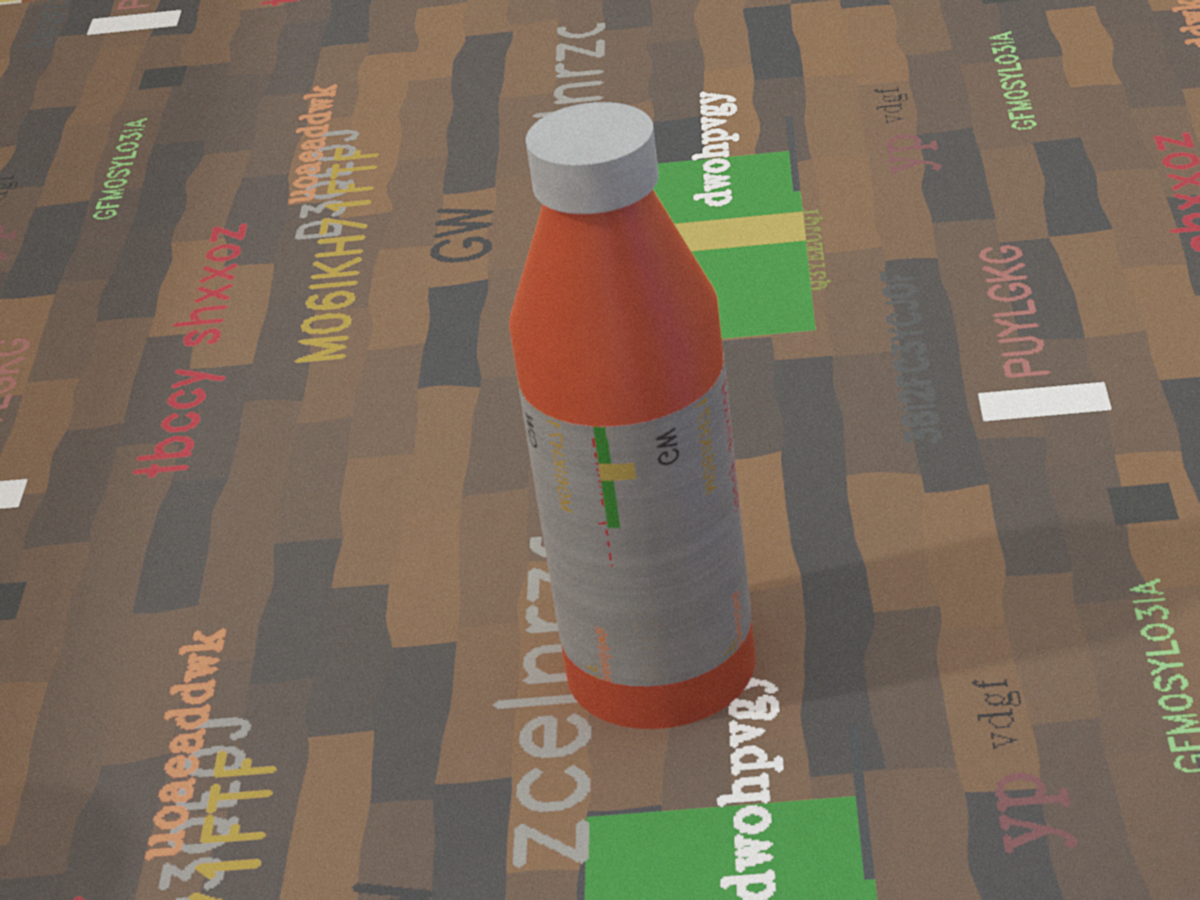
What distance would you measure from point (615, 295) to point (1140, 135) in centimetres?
35.5

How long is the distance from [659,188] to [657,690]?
286 mm

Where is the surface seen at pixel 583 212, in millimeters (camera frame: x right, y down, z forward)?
(-4, -55, 593)

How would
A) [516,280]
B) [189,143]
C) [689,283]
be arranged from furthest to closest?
[189,143]
[516,280]
[689,283]

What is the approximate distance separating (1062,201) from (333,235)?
0.254 metres

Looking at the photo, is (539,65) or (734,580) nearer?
(734,580)

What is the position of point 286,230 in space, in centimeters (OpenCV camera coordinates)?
(-11.2, -7.8, 91.0)

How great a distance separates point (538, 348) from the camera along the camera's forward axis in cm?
61.2

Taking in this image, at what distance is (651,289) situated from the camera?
60.3 cm

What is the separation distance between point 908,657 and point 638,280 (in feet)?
0.476

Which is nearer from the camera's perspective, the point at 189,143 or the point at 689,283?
the point at 689,283

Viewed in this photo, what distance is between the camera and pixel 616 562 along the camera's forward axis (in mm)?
639

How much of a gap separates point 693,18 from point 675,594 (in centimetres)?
42.0

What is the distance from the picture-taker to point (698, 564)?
644 millimetres

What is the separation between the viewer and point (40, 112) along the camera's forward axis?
1010 mm

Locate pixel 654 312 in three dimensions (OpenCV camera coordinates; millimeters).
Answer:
(13, -33, 604)

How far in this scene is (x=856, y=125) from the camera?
924 millimetres

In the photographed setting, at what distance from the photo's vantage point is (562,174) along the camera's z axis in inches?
23.16

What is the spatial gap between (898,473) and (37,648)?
0.254m

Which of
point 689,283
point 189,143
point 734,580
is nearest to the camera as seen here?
point 689,283

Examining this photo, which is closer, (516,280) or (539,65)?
(516,280)

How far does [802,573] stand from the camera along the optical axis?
0.717m

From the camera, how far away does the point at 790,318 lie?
0.824m
